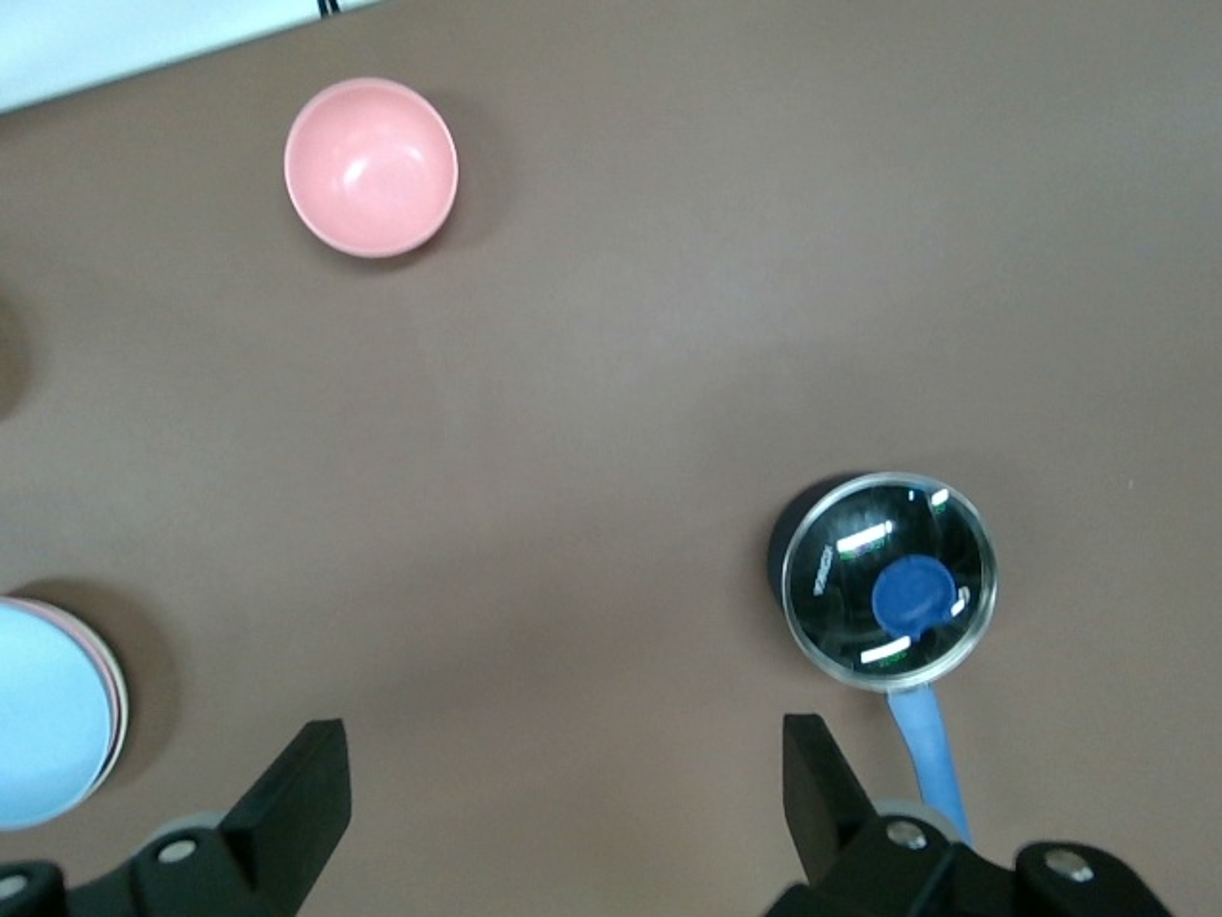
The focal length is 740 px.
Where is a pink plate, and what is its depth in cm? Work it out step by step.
Pixel: (371, 161)
Edges: (371, 79), (371, 256)
Span in the image = 256 - 79 = 177 px
Actual span ~ 14.0 cm
Depth = focal length * actual span / span in the image = 740 * 14.0 / 177 = 58.5 cm
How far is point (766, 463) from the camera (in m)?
0.651
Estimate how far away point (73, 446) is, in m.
0.645
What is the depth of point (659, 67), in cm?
62.0
